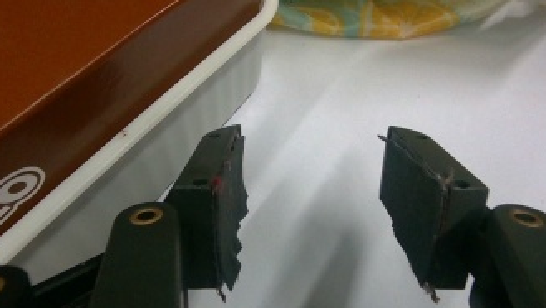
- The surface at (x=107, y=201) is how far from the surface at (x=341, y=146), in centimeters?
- Roughly 8.4 cm.
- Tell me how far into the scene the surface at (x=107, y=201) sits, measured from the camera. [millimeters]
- Roughly 91 mm.
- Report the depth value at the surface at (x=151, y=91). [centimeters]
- Roughly 9.2 cm.
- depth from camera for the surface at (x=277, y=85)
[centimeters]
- Roughly 15.5 cm.
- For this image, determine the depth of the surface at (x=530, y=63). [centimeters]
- Roughly 17.7 cm.
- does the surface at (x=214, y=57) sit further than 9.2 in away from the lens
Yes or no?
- No.
